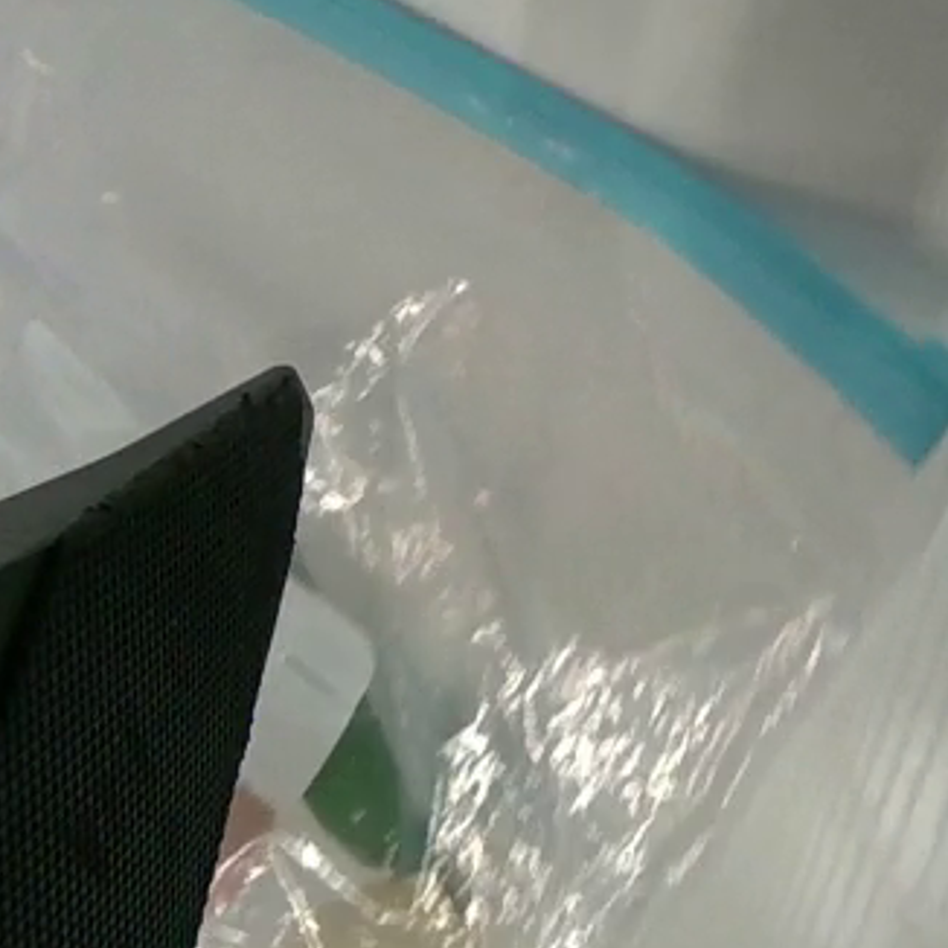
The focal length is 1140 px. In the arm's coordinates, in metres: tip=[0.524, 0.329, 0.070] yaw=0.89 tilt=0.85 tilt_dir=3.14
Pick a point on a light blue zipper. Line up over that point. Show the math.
Light blue zipper: at (908, 385)
Spot straight below the gripper: (774, 386)
Error right in the picture: about 0.022 m
Error up in the picture: about 0.005 m
Picture right, in the arm's axes = (cos(yaw), sin(yaw)) = (cos(0.89), sin(0.89)) = (0.629, 0.777)
Picture up, in the arm's axes = (-sin(yaw), cos(yaw)) = (-0.777, 0.629)
Move = error right * picture right + error up * picture up = 0.022 * (0.629, 0.777) + 0.005 * (-0.777, 0.629) = (0.010, 0.020) m
Goal = tip + move = (0.524, 0.329) + (0.010, 0.020) = (0.534, 0.349) m
Length of the move = sqrt(0.010^2 + 0.020^2) = 0.022 m
Lined up before moving (within 0.02 m)? 0.022 >= 0.02, so no
